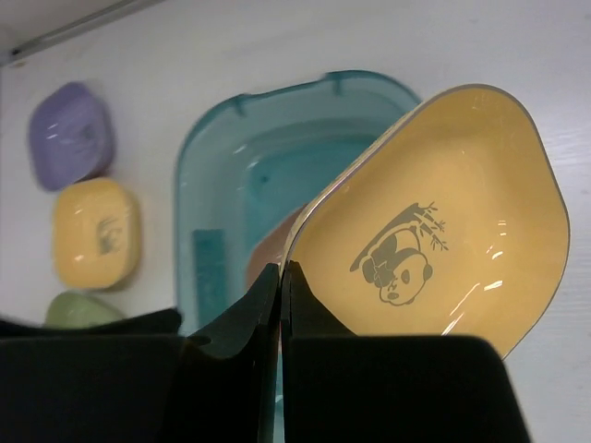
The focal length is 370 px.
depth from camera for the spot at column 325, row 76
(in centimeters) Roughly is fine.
Approximately 31 centimeters.
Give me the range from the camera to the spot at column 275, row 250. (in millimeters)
362 millimeters or so.
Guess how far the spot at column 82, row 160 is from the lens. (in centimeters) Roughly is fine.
About 53 centimeters.
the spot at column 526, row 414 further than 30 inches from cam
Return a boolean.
False
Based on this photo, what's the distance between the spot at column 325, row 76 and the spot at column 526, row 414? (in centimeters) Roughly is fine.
That's roughly 34 centimeters.
